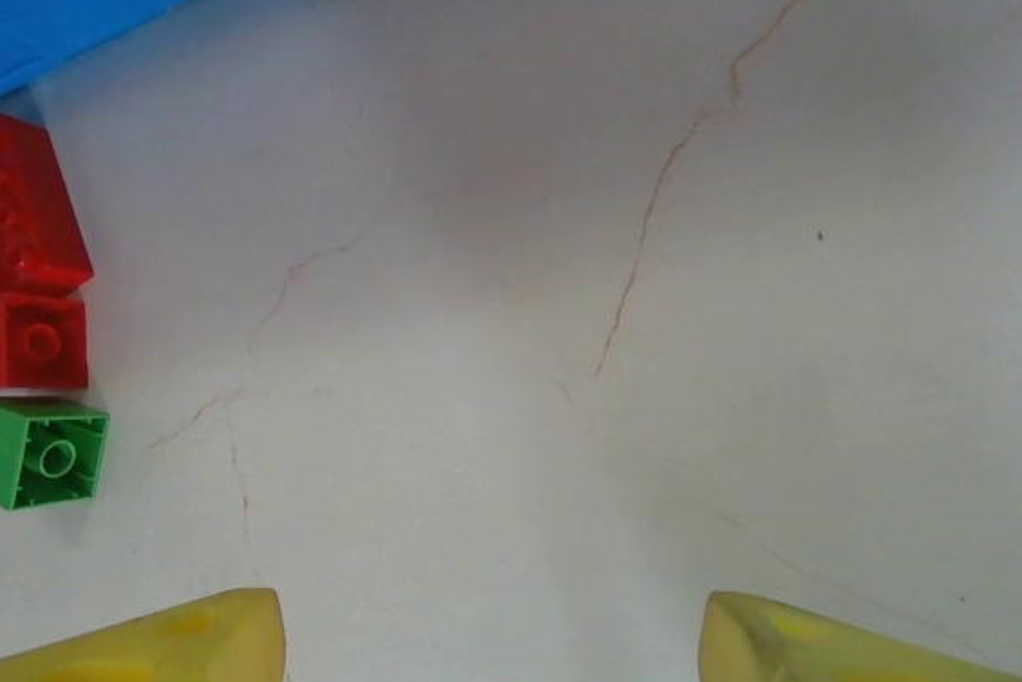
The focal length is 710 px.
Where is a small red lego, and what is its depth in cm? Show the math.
Position in the image: (26, 342)
Endpoints: (25, 295), (26, 385)
Size in pixels = √((26 - 25)² + (385 - 295)²) = 90 px
Real size ≈ 3.1 cm
Depth = focal length × real size / size in pixels = 710 × 3.1 / 90 = 24.5 cm
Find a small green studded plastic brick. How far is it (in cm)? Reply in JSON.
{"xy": [35, 451], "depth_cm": 23.2}
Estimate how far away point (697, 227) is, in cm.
18.3
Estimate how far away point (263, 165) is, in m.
0.232
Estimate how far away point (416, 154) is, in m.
0.212
